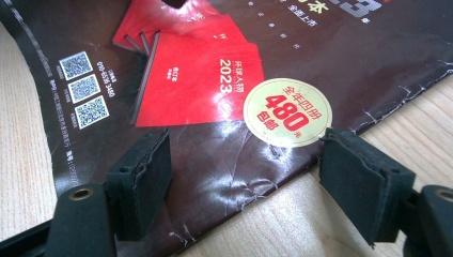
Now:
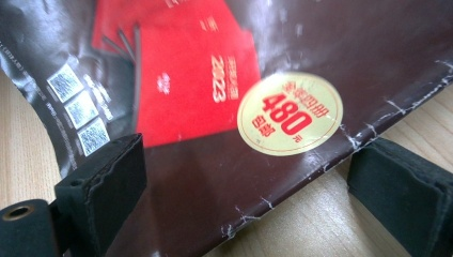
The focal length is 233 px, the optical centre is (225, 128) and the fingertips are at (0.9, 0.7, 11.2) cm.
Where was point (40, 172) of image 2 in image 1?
[27, 137]
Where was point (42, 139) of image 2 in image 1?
[30, 105]
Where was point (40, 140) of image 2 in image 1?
[28, 106]
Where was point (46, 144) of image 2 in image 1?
[35, 110]
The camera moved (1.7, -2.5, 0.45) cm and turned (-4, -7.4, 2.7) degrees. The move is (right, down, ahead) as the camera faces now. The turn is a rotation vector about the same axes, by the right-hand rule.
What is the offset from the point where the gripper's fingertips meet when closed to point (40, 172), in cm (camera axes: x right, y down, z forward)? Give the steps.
In image 1: (27, 137)
Lens distortion: small
Corrected for the turn = (27, 137) rotated by (4, 7.4, -2.7) degrees = (74, 128)
Parallax in y = 128 - 172 = -44 px
Pixels from centre = 128 - 128 = 0 px
Depth = (focal length × move down - pixels from centre × move ahead) / parallax = (233 × (-2.5) - 0 × 0.45) / (-44) = (-582.5 - 0) / (-44) = -582.5 / (-44) = 13.2 cm
Right of the camera ≈ -10.7 cm
Down from the camera ≈ 2.6 cm
Offset = (right, down, depth) - fingertips = (-10.7, 2.6, 13.2) - (0.9, 0.7, 11.2) = (-11.6, 1.9, 2.0) cm
Would the fingertips close on that exact spot? no
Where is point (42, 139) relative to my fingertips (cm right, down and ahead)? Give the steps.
In image 1: (30, 105)
Lens distortion: small
Corrected for the turn = (30, 105) rotated by (4, 7.4, -2.7) degrees = (74, 99)
Parallax in y = 99 - 139 = -40 px
Pixels from centre = 99 - 128 = -29 px
Depth = (focal length × move down - pixels from centre × move ahead) / parallax = (233 × (-2.5) - (-29) × 0.45) / (-40) = (-582.5 - (-13.05)) / (-40) = -569.45 / (-40) = 14.2 cm
Right of the camera ≈ -11.3 cm
Down from the camera ≈ 0.7 cm
Offset = (right, down, depth) - fingertips = (-11.3, 0.7, 14.2) - (0.9, 0.7, 11.2) = (-12.2, 0.0, 3.0) cm
Would the fingertips close on that exact spot? no
